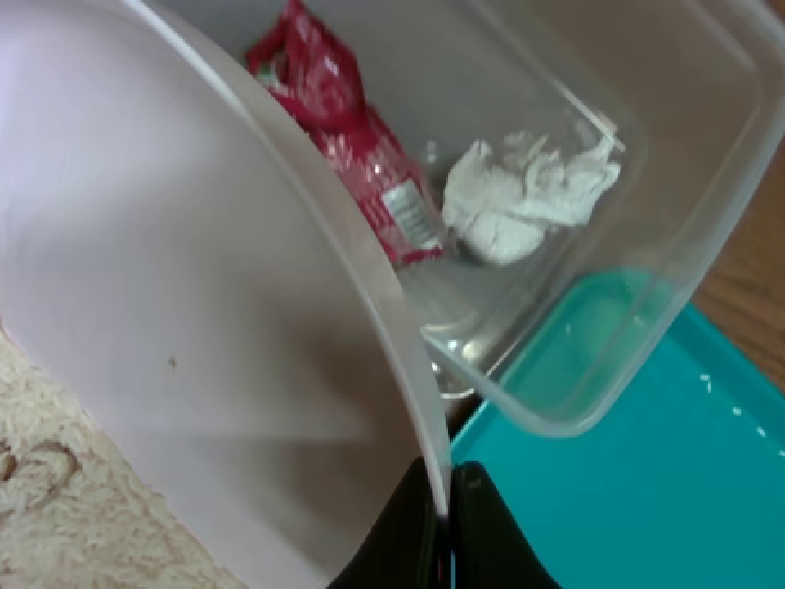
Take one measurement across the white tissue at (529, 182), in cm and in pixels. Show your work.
Actual size ≈ 7.9 cm
Endpoints: (449, 226), (610, 139)
Size in the image = √((610 - 449)² + (226 - 139)²) = 183 px
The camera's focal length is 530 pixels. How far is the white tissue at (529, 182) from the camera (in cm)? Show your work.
Distance = focal length · actual size / size in the image = 530 · 7.9 / 183 = 22.9 cm
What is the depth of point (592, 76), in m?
0.284
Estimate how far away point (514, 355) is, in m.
0.259
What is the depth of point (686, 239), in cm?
19.3
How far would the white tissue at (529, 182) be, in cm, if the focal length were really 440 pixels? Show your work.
Distance = focal length · actual size / size in the image = 440 · 7.9 / 183 = 19.0 cm
